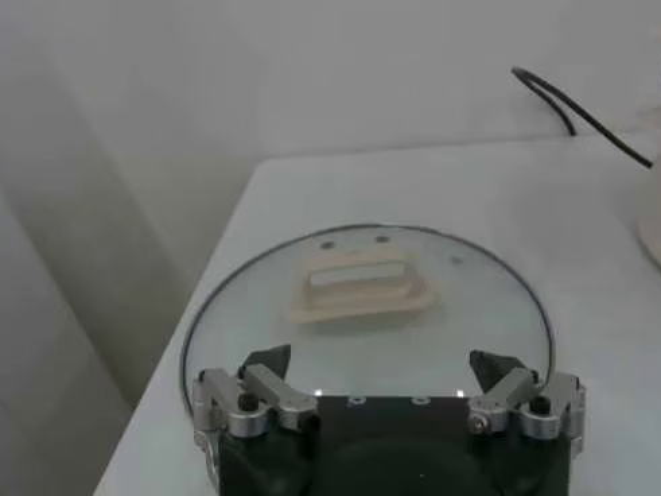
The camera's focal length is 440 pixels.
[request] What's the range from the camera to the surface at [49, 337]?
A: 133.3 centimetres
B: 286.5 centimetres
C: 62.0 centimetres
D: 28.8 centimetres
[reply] C: 62.0 centimetres
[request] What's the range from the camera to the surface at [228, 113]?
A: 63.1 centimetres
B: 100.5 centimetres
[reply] A: 63.1 centimetres
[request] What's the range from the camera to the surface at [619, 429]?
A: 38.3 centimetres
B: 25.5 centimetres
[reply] B: 25.5 centimetres
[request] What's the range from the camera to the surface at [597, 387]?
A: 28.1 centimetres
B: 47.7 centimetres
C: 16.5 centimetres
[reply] A: 28.1 centimetres
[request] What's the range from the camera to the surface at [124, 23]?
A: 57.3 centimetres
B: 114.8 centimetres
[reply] A: 57.3 centimetres
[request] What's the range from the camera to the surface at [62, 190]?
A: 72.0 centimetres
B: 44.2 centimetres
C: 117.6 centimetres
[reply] A: 72.0 centimetres
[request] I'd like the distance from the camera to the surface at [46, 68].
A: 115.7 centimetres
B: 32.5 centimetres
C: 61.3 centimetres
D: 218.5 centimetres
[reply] C: 61.3 centimetres
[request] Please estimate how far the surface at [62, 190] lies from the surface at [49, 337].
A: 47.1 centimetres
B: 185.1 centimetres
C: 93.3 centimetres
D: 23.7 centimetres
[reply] D: 23.7 centimetres
